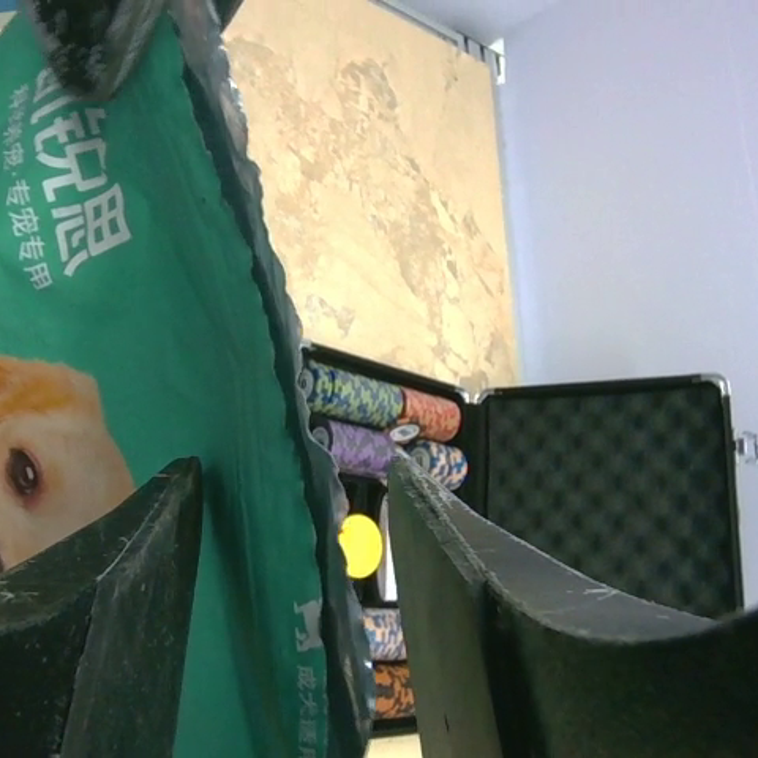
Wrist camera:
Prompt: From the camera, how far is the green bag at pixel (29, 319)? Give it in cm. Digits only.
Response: 17.6

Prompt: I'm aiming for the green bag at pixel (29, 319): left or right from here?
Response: left

